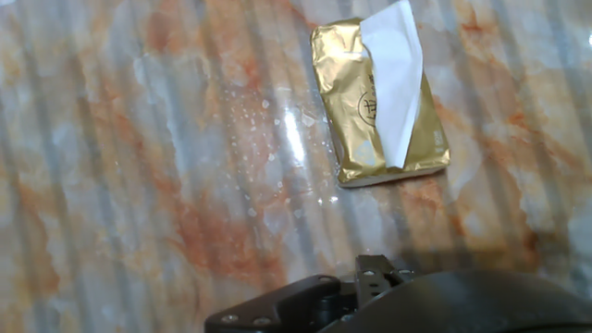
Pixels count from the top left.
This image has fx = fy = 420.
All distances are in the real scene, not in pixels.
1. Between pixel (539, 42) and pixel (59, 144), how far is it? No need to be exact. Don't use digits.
forty-seven centimetres
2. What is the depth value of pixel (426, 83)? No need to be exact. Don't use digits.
thirty-four centimetres
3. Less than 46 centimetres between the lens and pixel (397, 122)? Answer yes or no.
yes
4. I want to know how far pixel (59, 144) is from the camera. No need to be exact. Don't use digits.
forty-two centimetres
